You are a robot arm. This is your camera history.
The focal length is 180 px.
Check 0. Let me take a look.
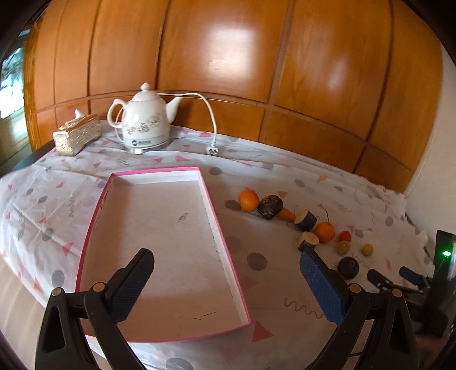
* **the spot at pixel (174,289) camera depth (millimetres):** 179
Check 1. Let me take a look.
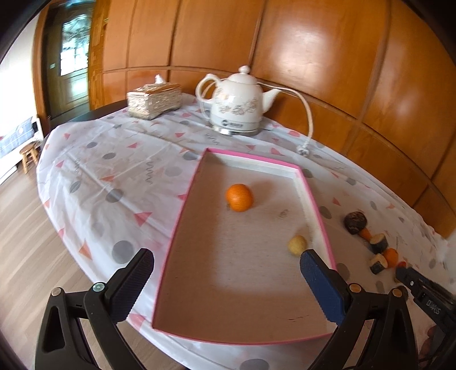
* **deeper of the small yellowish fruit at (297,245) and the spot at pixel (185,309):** small yellowish fruit at (297,245)
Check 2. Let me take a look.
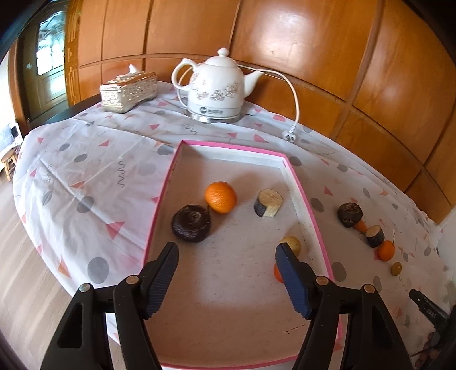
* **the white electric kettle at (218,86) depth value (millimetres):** 338
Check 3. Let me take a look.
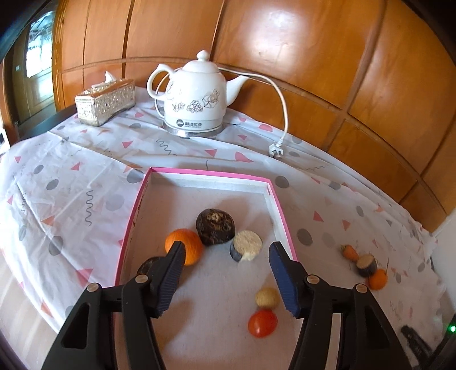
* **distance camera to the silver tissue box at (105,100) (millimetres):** 329
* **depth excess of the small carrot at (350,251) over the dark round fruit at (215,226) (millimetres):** 34
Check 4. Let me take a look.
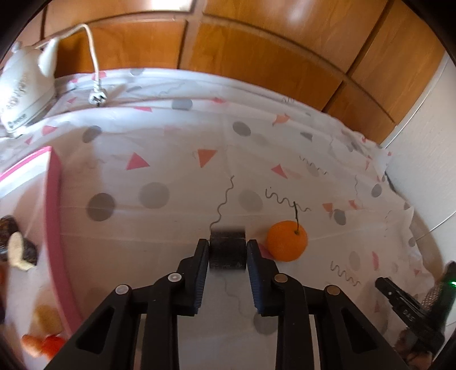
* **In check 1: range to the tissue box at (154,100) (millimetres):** 446
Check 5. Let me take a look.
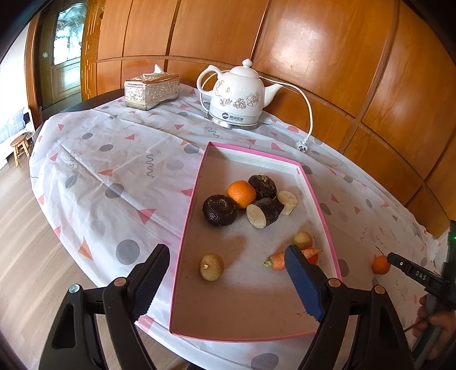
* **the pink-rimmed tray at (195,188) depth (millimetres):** 221
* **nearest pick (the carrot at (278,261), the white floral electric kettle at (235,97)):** carrot
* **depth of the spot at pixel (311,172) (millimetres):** 370
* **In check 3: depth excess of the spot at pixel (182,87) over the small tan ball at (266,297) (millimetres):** 143
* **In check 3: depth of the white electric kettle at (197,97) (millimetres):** 303
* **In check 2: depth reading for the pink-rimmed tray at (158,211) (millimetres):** 180
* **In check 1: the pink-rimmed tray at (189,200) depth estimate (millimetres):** 232
